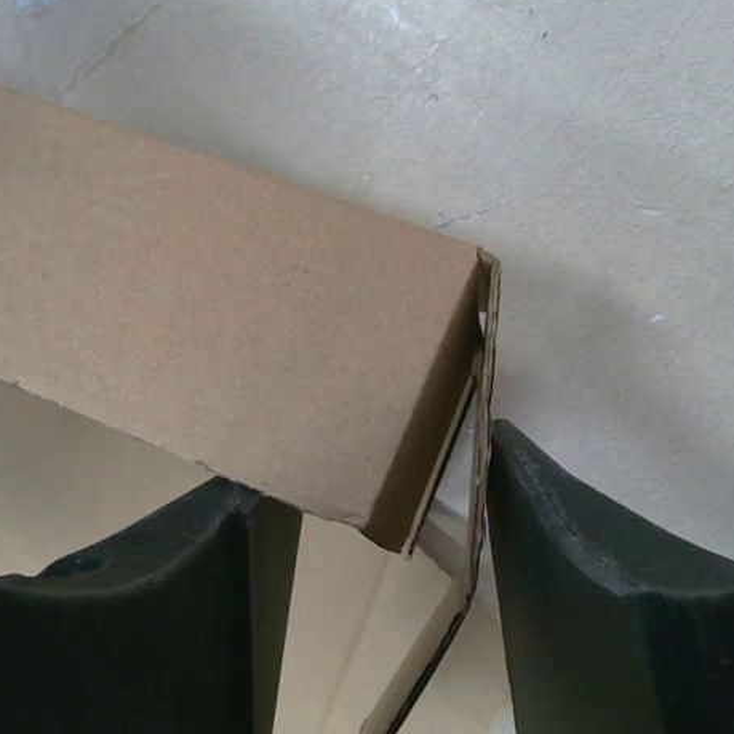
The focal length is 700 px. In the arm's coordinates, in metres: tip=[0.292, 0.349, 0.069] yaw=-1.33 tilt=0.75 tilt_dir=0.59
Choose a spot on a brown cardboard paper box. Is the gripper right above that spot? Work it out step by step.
Brown cardboard paper box: pixel (234, 319)
Spot straight below the gripper: (453, 377)
Error right in the image: about -0.013 m
Error up in the image: about 0.029 m
Image right, in the arm's axes = (cos(yaw), sin(yaw)) = (cos(-1.33), sin(-1.33)) = (0.238, -0.971)
Image up, in the arm's axes = (-sin(yaw), cos(yaw)) = (0.971, 0.238)
Move = error right * image right + error up * image up = -0.013 * (0.238, -0.971) + 0.029 * (0.971, 0.238) = (0.025, 0.020) m
Goal = tip + move = (0.292, 0.349) + (0.025, 0.020) = (0.317, 0.369) m
Distance to move = sqrt(0.025^2 + 0.020^2) = 0.032 m
Lined up (within 0.02 m)? 0.032 >= 0.02, so no
